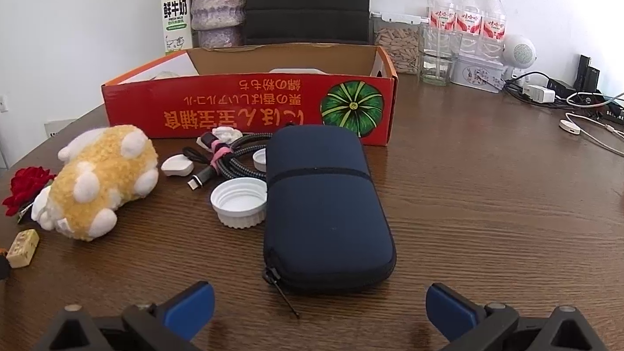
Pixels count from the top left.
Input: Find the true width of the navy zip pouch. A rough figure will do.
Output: 7 cm.
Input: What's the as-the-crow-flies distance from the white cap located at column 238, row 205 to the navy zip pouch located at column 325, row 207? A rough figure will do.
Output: 7 cm.
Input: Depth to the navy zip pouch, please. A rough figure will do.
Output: 18 cm.
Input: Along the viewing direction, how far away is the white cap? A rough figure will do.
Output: 21 cm.
